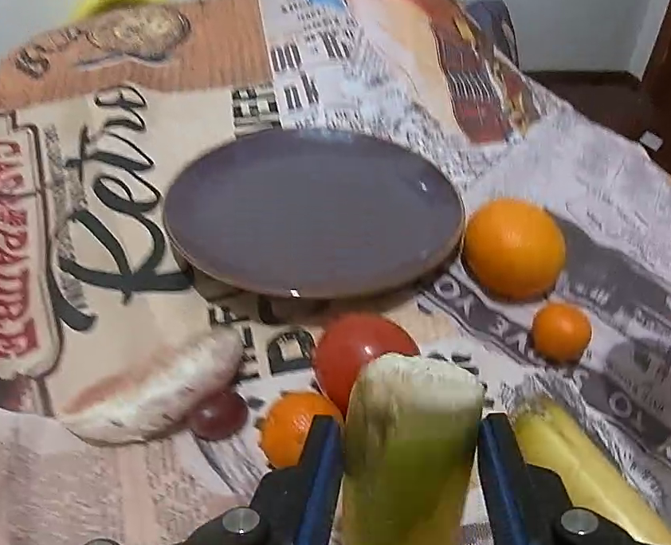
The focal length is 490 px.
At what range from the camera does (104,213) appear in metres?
0.325

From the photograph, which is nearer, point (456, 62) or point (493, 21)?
point (456, 62)

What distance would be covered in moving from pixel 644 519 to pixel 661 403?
0.107 metres

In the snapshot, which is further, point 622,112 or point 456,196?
point 622,112

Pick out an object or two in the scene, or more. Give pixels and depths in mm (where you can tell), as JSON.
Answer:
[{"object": "yellow-green corn cob", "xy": [403, 483], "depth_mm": 107}, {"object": "grape", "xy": [217, 416], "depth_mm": 218}, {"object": "empty purple plate", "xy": [315, 211], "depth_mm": 326}, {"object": "printed newspaper-style cloth", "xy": [38, 284], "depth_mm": 282}, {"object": "tomato", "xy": [360, 351]}]

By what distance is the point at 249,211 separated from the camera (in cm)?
32.4

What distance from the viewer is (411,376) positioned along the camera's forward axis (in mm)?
109

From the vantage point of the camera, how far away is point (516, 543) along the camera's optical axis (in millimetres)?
69

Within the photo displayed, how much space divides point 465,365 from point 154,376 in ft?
0.506

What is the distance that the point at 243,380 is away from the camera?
24.3 cm

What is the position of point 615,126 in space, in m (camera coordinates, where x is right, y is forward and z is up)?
(1.077, 1.645, 0.600)

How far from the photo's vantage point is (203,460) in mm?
209

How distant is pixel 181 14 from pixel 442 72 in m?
0.344

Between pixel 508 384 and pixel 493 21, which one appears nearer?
pixel 508 384

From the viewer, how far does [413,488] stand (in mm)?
108

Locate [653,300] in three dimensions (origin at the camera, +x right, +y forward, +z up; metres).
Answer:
(0.213, 0.281, -0.017)

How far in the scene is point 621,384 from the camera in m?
0.239

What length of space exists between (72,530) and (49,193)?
273 mm
